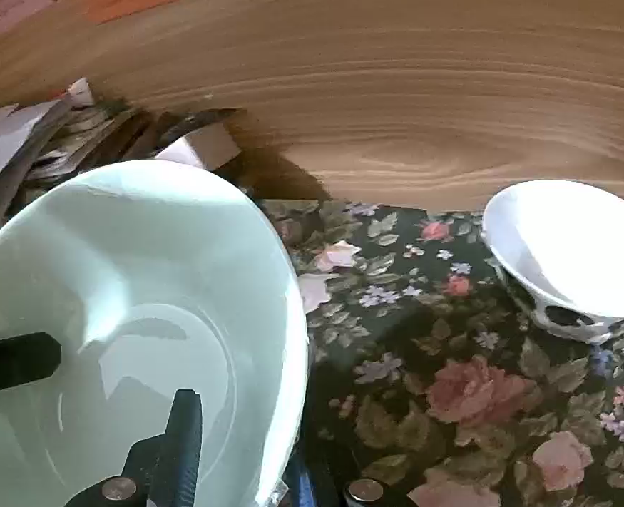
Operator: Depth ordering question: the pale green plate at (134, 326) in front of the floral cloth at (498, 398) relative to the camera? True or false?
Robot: true
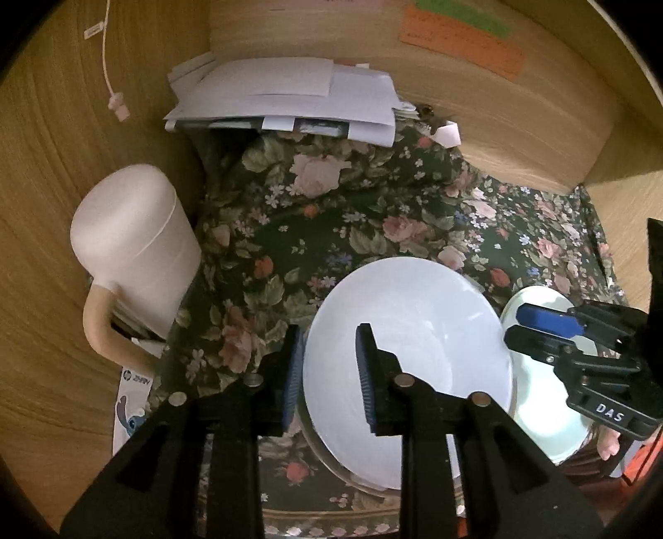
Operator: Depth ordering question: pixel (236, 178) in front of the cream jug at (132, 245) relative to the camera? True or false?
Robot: false
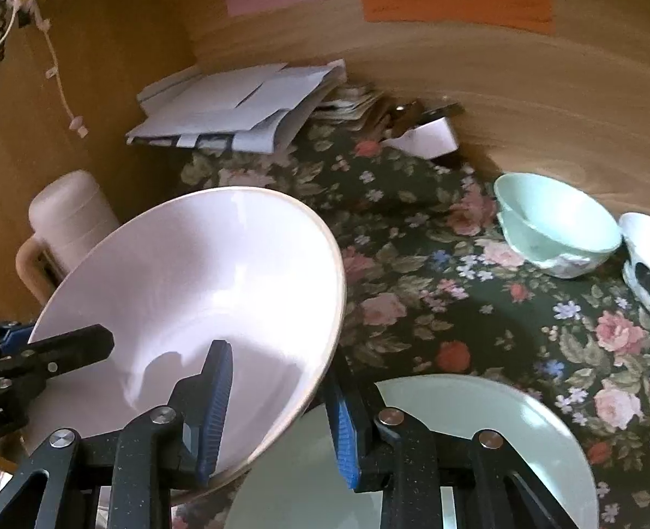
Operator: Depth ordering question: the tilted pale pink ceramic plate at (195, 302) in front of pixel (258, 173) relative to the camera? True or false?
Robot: true
